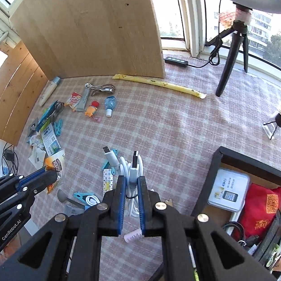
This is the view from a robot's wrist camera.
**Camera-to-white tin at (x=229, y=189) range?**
18.3 cm

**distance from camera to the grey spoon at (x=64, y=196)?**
29.3 cm

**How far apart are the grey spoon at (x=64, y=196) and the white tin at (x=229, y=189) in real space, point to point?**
36.4 cm

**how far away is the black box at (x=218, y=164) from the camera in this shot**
19.2 cm

